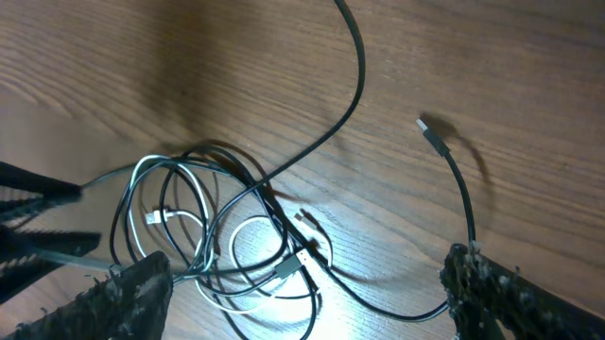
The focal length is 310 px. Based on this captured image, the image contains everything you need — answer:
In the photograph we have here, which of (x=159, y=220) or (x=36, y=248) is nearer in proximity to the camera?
(x=36, y=248)

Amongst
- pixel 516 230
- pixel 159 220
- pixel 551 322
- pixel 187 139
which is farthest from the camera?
pixel 159 220

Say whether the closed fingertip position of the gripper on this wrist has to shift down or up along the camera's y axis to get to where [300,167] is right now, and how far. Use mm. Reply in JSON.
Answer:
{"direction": "up", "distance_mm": 36}

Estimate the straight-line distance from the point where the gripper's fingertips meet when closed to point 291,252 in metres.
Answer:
0.21

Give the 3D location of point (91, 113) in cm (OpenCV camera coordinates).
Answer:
(-24.9, -6.5, 36.3)

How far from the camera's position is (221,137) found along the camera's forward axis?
12.36 inches

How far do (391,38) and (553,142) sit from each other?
148 mm

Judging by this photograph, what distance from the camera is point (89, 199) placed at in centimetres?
38.1

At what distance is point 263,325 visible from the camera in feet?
1.07

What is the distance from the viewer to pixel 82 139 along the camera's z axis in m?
0.37

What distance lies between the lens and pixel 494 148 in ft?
0.79

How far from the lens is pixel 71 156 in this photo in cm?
38.1

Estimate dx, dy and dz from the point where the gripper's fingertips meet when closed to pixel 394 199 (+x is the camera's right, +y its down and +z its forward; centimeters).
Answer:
(8.4, -0.7, 17.5)

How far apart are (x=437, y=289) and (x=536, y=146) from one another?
0.14m

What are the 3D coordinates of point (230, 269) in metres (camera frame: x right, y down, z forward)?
(-0.075, 0.109, 0.329)

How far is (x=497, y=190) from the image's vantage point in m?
0.24

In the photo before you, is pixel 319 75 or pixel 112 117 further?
pixel 112 117

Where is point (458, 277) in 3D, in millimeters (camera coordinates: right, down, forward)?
(49, 33, 94)

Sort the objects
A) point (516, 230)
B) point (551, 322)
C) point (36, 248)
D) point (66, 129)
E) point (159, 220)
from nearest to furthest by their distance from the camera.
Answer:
point (551, 322) < point (36, 248) < point (516, 230) < point (159, 220) < point (66, 129)

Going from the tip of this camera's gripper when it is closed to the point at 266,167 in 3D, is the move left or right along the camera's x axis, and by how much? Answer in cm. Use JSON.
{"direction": "left", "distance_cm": 3.3}

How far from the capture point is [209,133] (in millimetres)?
318

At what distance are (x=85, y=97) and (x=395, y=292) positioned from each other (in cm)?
40.5

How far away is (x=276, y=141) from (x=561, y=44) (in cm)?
23.5

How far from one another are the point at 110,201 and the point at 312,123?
270 millimetres

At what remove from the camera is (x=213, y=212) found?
0.33m

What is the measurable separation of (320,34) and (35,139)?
394 mm

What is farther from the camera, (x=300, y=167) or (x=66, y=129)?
(x=66, y=129)
